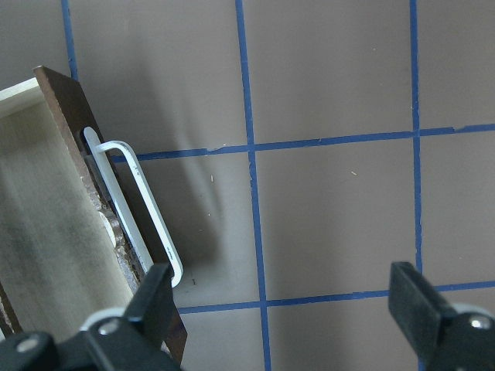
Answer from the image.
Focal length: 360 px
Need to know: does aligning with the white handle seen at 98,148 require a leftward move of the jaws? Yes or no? yes
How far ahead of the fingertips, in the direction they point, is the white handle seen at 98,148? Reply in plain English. Along the gripper's pointing direction, the white handle seen at 98,148 lies ahead of the fingertips by 205 millimeters.
